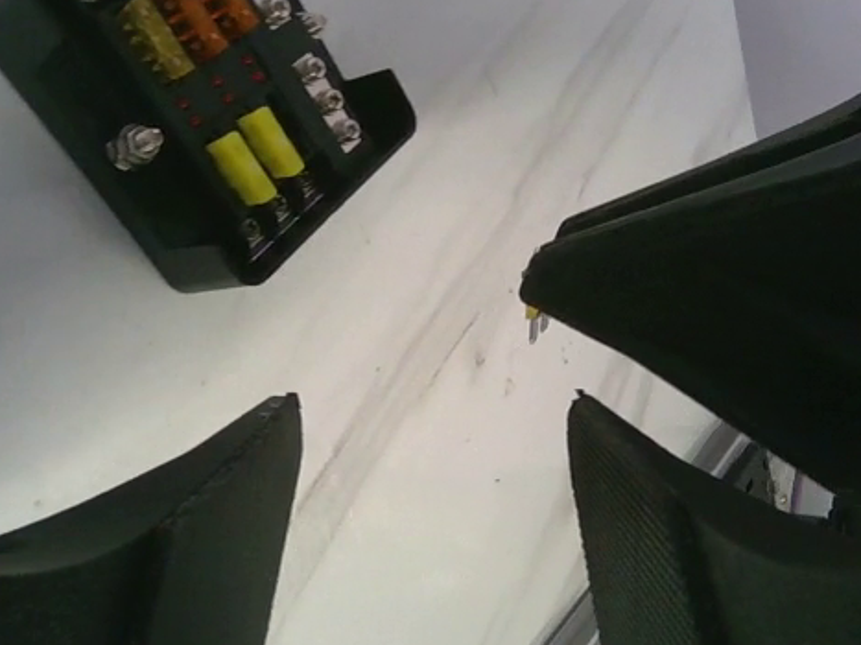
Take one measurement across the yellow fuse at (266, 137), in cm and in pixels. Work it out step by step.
Physical size: about 1.8 cm
Endpoints: (250, 113), (291, 175)
Size in the image = sqrt((291 - 250)^2 + (175 - 113)^2) = 74 px
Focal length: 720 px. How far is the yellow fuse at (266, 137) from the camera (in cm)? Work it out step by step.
Depth = focal length * physical size / size in the image = 720 * 1.8 / 74 = 17.5 cm
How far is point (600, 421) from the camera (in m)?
0.13
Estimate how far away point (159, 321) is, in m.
0.20
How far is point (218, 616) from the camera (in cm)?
9.4
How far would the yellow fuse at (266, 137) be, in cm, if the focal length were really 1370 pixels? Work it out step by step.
Depth = focal length * physical size / size in the image = 1370 * 1.8 / 74 = 33.3 cm
